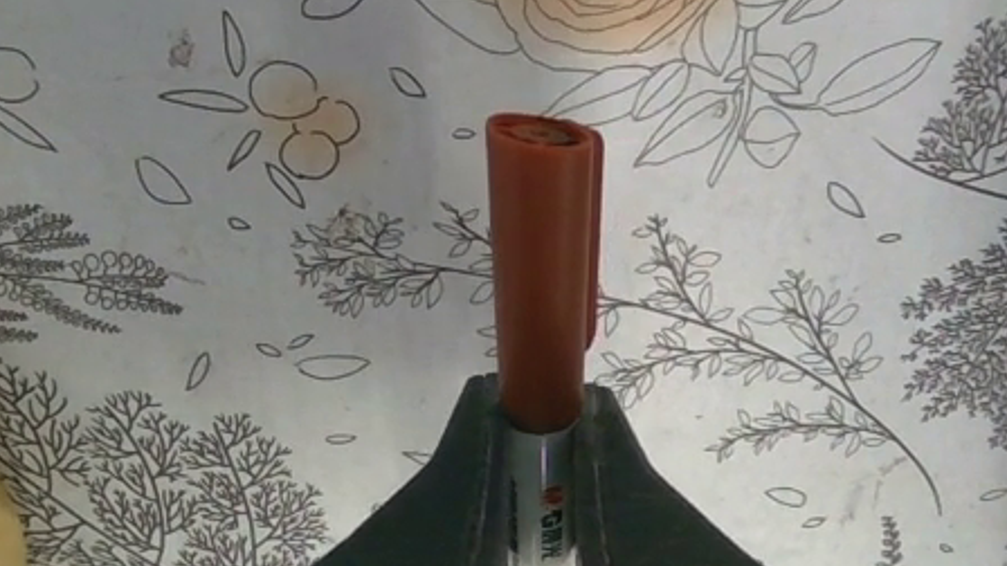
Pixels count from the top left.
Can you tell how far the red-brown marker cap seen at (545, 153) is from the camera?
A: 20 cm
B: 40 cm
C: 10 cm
C
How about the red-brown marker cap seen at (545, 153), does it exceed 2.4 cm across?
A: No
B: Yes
A
